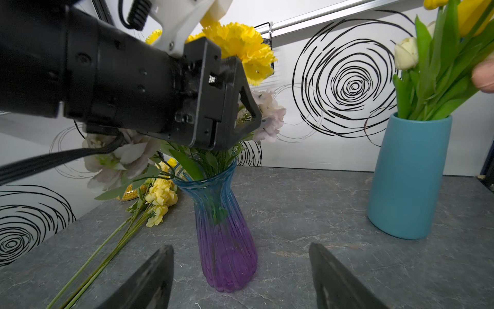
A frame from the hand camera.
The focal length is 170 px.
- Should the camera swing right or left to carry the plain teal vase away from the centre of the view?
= left
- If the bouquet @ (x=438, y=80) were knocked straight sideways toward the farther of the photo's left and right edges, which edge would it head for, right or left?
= left
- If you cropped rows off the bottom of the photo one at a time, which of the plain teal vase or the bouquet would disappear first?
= the plain teal vase
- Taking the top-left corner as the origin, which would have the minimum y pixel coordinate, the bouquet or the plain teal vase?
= the bouquet
